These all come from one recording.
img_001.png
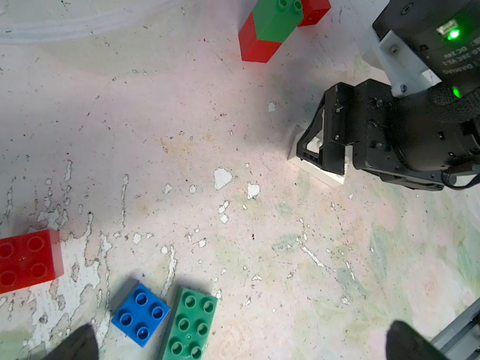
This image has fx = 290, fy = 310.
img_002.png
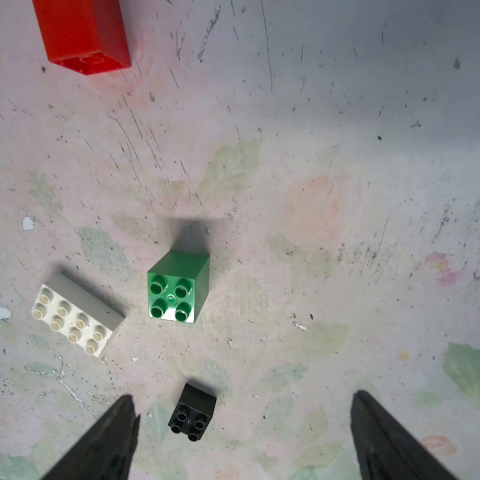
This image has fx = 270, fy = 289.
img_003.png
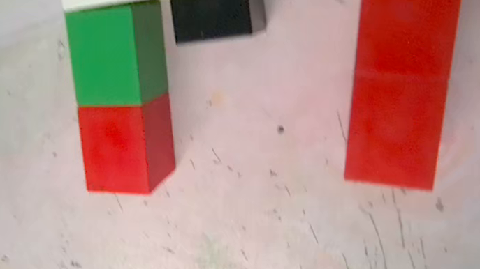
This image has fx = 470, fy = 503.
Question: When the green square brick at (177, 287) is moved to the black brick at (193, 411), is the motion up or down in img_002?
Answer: down

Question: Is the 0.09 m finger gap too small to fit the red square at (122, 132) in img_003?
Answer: no

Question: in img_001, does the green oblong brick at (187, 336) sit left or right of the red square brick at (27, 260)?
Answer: right

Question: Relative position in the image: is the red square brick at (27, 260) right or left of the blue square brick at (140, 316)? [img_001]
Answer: left

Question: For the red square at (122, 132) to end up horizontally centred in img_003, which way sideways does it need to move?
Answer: right

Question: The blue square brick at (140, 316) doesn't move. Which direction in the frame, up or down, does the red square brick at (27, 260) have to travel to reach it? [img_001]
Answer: down

